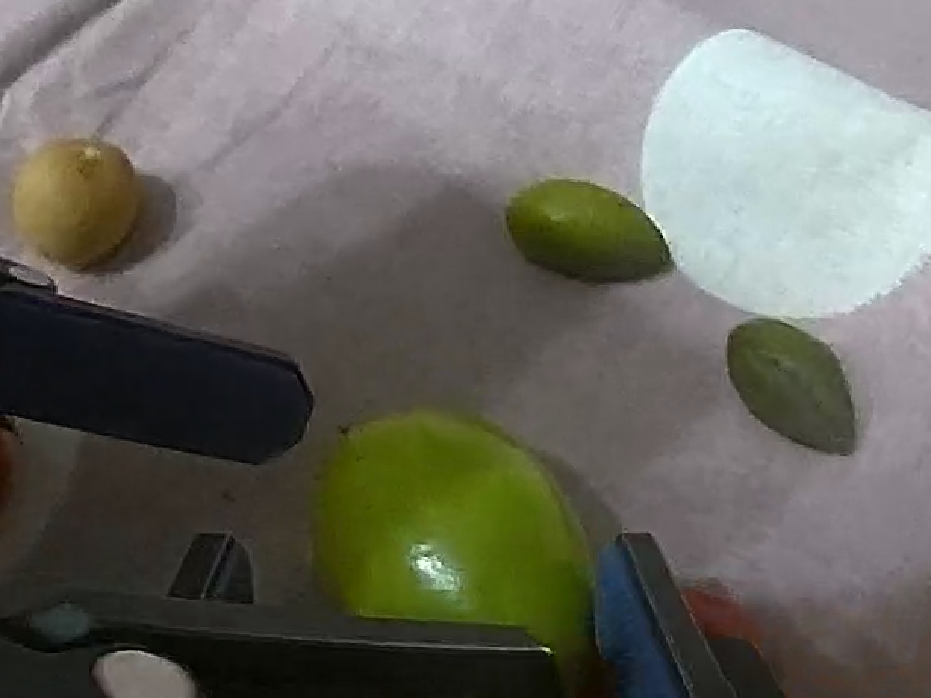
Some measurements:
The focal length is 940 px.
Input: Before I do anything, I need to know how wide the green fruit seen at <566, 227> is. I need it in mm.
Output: My estimate is 19 mm.
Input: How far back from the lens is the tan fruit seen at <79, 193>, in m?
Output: 0.185 m from the camera.
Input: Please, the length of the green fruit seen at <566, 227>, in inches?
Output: It's 1.3 in long.
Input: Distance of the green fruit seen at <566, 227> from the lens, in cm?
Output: Somewhere near 18.6 cm.
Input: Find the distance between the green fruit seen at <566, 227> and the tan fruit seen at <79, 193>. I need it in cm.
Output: Straight line: 10.1 cm.
